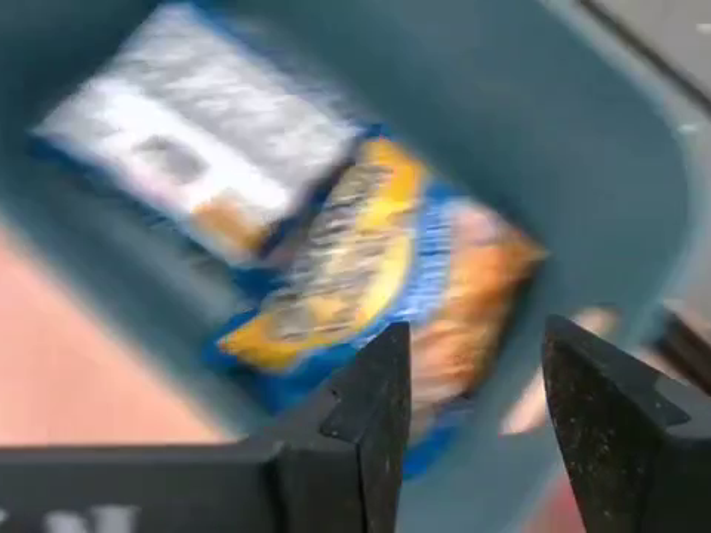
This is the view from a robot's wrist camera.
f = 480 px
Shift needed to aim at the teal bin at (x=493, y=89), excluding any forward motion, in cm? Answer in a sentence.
Move the gripper 2 cm right and 6 cm up.
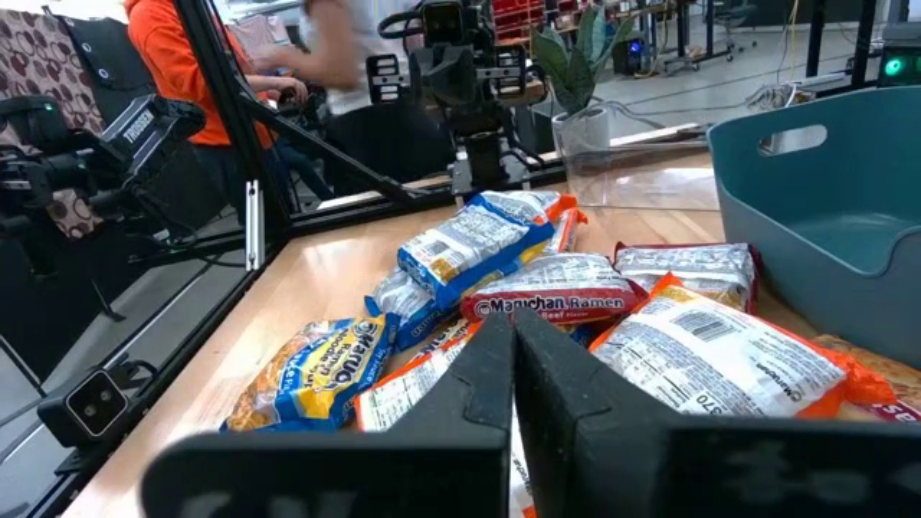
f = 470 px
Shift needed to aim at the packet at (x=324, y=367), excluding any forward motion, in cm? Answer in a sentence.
Move the gripper 12 cm left and 15 cm down.
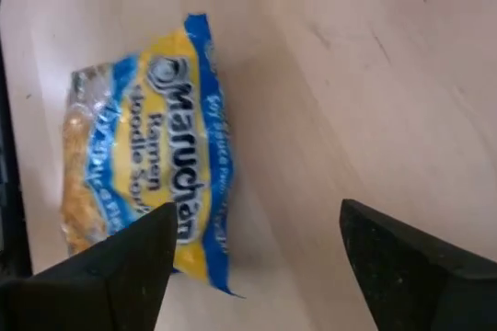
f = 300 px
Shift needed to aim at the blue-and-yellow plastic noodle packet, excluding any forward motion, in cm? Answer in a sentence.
Move the gripper 5 cm left and 1 cm up.
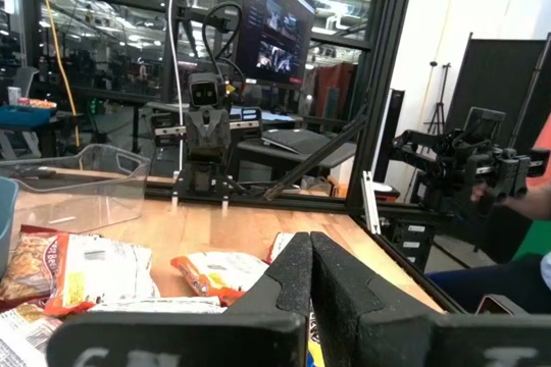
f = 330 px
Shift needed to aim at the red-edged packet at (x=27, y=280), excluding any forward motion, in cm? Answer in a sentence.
Move the gripper 28 cm left and 16 cm down.
